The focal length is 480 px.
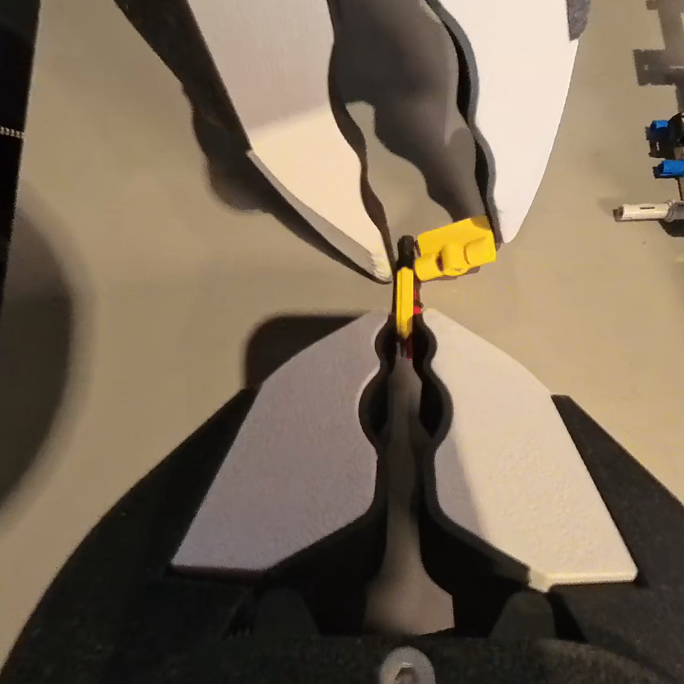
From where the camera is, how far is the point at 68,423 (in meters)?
0.16

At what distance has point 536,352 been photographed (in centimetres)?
14.5

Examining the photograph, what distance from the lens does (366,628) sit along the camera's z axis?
133mm

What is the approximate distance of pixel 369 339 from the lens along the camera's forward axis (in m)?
0.11

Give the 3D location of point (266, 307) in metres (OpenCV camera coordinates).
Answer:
(-0.023, -0.011, 0.160)

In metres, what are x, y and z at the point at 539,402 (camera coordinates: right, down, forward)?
(0.040, 0.012, 0.089)

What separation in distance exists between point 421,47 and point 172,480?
17.4 cm

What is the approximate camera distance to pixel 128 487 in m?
0.15

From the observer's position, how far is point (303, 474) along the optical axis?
7.9 centimetres

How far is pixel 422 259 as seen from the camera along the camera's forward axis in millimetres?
147

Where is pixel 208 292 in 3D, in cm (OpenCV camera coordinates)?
(-4.1, -1.6, 16.4)

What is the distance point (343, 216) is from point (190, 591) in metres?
0.09

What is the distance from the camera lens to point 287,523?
0.234 feet

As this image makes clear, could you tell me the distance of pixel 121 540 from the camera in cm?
7.1
